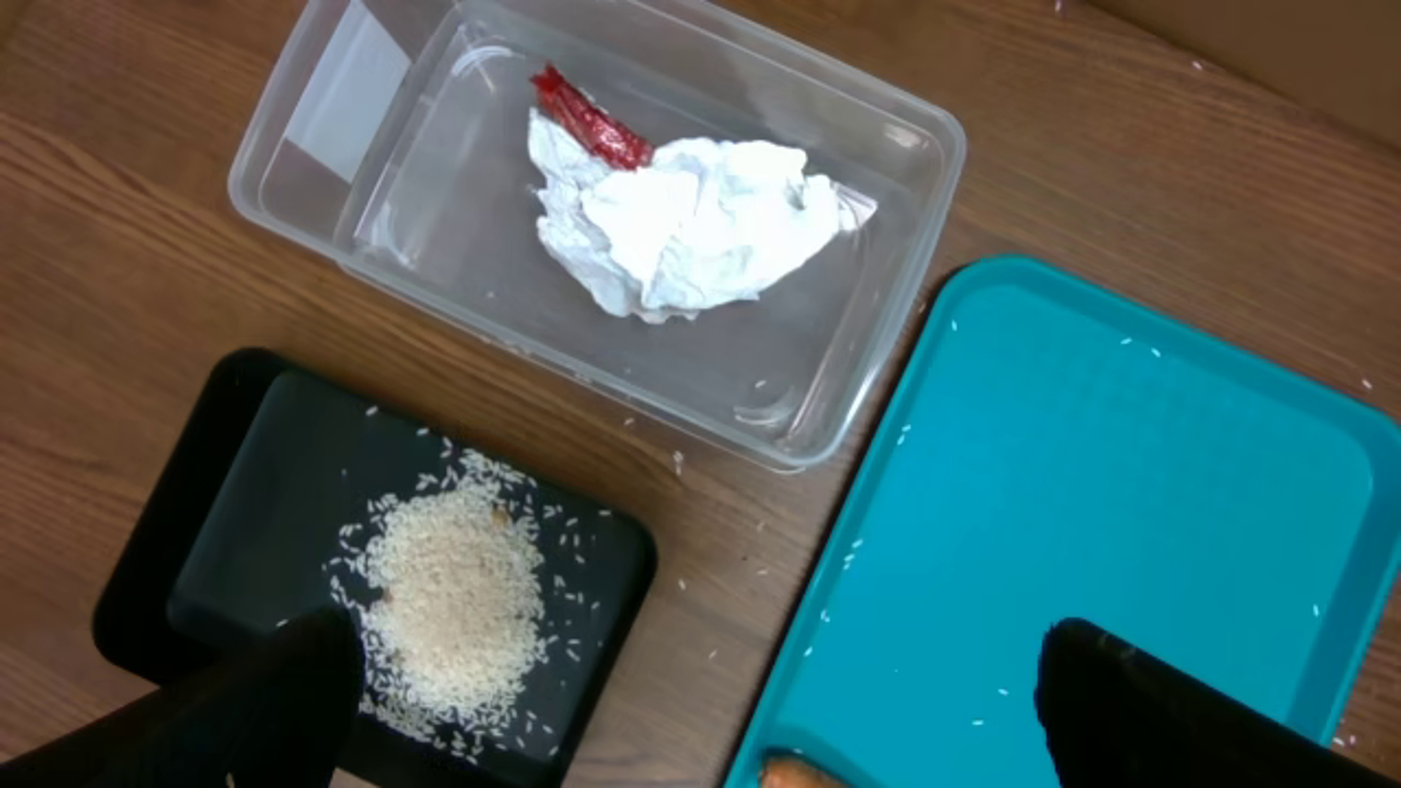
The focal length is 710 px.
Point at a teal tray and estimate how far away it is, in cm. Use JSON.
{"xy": [1121, 480], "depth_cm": 42.2}
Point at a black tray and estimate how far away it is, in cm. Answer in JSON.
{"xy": [285, 458], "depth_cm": 42.3}
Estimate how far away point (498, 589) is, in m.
0.414
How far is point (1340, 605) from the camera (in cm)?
41.3
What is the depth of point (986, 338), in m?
0.429
